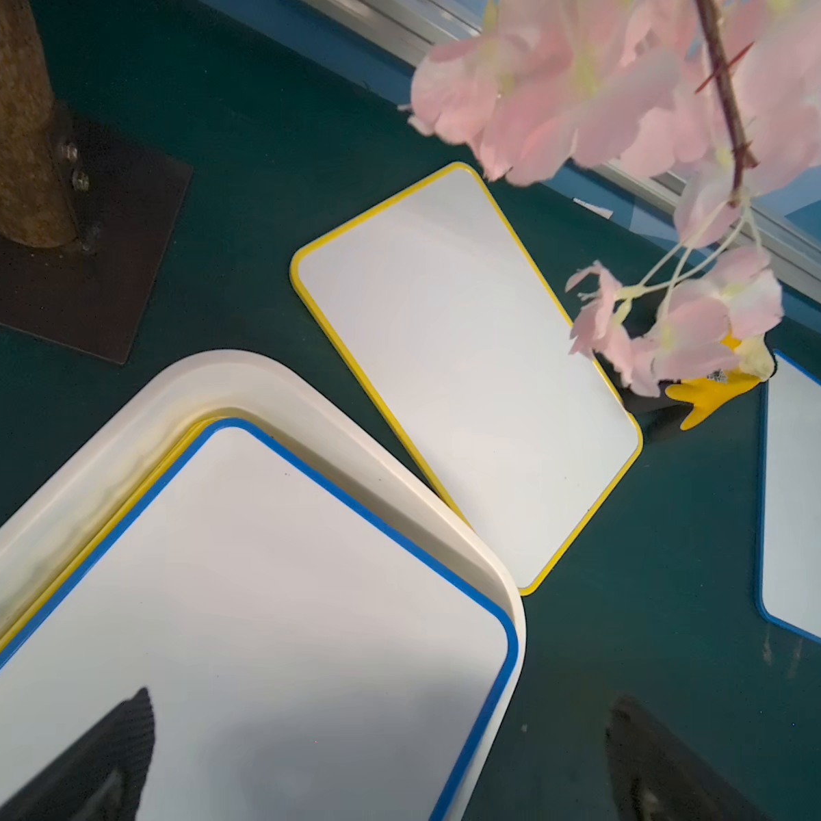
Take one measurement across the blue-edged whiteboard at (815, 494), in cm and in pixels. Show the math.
Physical size ≈ 28.9 cm
Opposite edges: (812, 376), (819, 643)
Size in pixels = sqrt((819 - 812)^2 + (643 - 376)^2) = 267 px
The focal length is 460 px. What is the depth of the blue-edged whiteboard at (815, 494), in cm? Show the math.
Depth = focal length * physical size / size in pixels = 460 * 28.9 / 267 = 49.8 cm
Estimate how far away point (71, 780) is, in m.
0.07
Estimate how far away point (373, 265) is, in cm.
35.4
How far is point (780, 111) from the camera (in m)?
0.12
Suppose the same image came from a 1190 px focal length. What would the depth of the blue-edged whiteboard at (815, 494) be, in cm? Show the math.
Depth = focal length * physical size / size in pixels = 1190 * 28.9 / 267 = 128.8 cm
